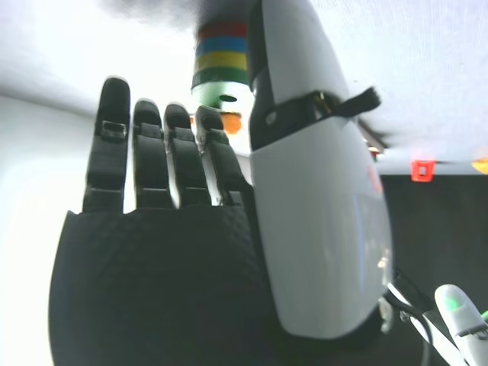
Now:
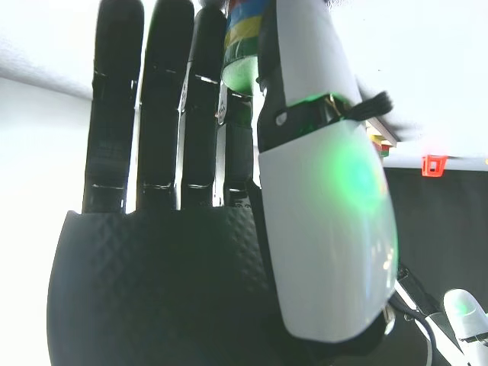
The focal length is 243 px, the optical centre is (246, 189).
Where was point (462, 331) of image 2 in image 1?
[454, 326]
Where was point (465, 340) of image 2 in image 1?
[458, 334]
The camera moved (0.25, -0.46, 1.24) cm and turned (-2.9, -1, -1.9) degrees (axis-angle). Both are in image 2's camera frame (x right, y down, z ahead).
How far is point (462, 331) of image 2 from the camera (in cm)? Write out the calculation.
Match in image 1: (454, 326)
Lens distortion: too large to triangulate
Depth: about 24.6 cm
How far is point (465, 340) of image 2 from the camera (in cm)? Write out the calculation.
Match in image 1: (458, 334)
Lens distortion: too large to triangulate
Depth: about 24.6 cm
